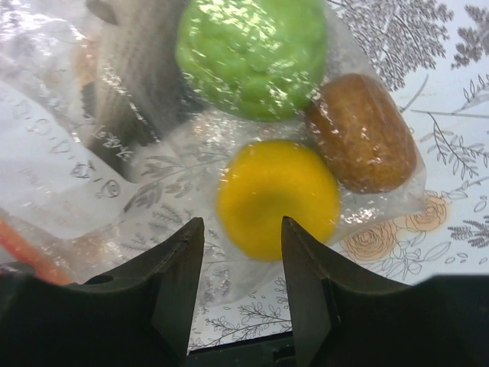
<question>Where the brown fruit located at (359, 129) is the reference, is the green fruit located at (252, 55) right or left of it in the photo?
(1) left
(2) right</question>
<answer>1</answer>
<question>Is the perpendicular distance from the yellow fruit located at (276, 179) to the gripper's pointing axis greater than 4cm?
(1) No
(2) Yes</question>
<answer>1</answer>
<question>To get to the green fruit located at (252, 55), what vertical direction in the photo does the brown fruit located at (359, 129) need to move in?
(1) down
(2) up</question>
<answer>2</answer>
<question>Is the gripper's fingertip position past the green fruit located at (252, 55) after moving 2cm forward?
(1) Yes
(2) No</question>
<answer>2</answer>
